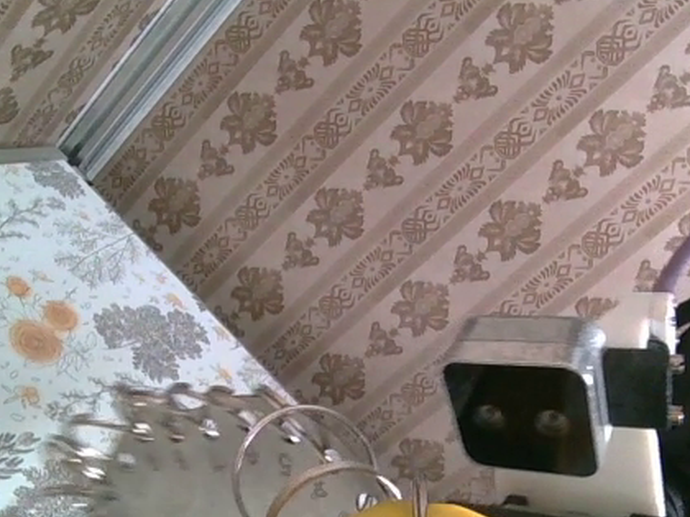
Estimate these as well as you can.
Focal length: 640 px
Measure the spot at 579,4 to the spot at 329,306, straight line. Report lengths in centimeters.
41.4
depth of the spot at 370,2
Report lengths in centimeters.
67.4
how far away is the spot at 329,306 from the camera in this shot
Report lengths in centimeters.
75.3
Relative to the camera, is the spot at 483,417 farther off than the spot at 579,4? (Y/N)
N.
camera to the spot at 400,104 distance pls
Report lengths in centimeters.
68.7
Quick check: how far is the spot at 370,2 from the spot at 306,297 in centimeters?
32.9
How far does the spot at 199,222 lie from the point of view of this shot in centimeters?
77.5
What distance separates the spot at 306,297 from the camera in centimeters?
75.9
